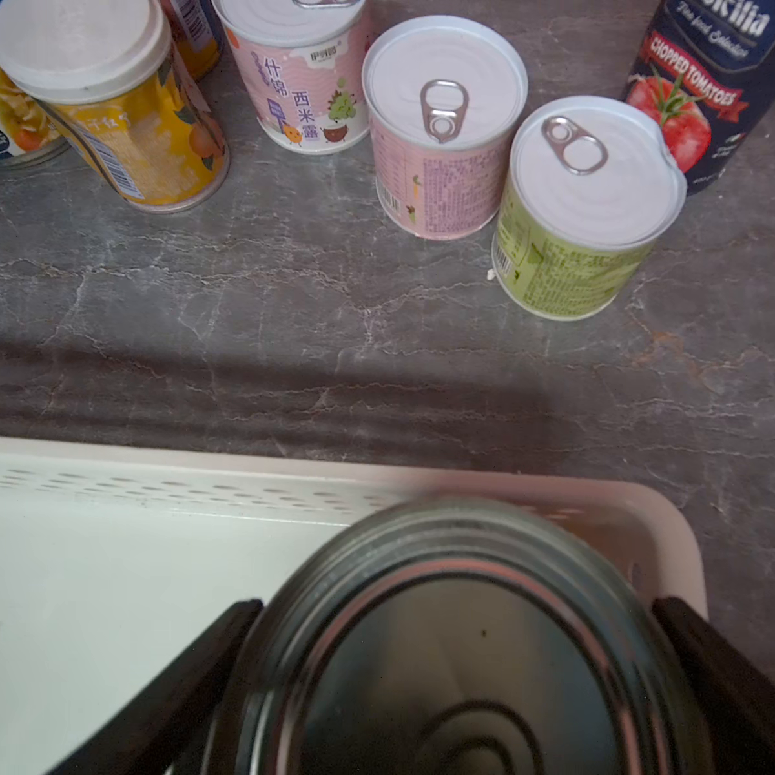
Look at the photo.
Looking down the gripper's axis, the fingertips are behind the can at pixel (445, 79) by 0.172 m.
